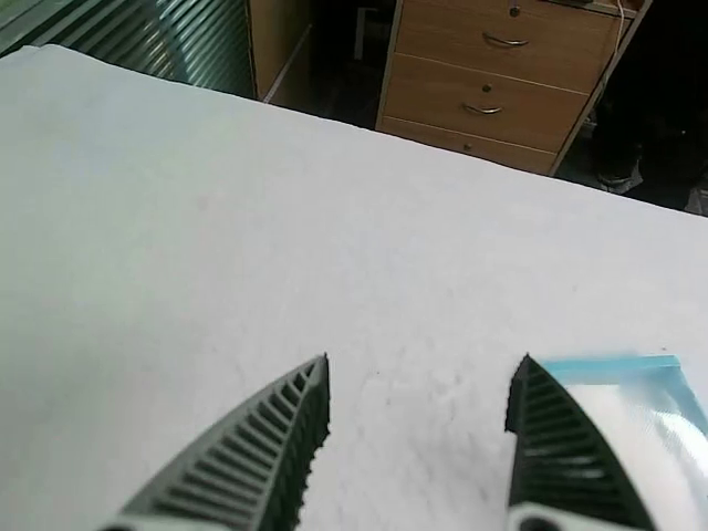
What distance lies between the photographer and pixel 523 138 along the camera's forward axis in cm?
134.7

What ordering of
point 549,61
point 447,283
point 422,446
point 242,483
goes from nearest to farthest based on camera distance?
point 242,483 → point 422,446 → point 447,283 → point 549,61

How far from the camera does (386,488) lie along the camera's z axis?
336mm

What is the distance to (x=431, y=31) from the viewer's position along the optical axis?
1.178 m

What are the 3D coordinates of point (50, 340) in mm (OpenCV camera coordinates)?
(-225, 54, 371)

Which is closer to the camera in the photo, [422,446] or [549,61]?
[422,446]

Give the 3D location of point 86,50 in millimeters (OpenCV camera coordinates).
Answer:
(-392, -317, 733)

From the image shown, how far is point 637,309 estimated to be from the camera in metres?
0.454

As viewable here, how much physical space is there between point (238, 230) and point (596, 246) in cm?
34.8

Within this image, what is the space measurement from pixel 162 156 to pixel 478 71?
959 mm

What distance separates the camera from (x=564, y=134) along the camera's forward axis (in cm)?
131.7

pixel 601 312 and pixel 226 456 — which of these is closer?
pixel 226 456

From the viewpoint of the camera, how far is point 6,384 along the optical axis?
13.69 inches

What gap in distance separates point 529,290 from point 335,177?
21.8cm

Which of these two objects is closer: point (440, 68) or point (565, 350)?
point (565, 350)

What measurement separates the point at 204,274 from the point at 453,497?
25.7cm

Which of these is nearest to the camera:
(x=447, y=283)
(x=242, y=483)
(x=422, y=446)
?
(x=242, y=483)

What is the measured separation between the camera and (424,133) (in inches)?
54.67

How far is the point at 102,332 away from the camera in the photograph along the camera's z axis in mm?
380

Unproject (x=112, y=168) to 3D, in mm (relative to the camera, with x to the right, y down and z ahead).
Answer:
(-234, -95, 483)

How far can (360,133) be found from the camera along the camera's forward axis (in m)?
0.557

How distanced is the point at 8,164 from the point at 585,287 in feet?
1.810

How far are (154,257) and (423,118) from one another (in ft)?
3.522
